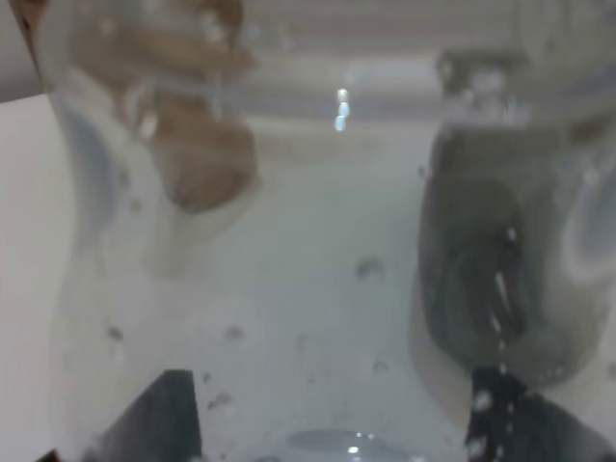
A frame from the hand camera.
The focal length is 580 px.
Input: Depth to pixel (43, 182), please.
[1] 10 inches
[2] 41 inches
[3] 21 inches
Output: [1]
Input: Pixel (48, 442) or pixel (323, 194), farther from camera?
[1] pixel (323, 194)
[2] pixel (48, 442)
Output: [1]
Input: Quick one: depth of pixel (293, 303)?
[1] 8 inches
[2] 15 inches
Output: [1]
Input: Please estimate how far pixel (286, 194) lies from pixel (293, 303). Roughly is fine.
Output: 2 inches
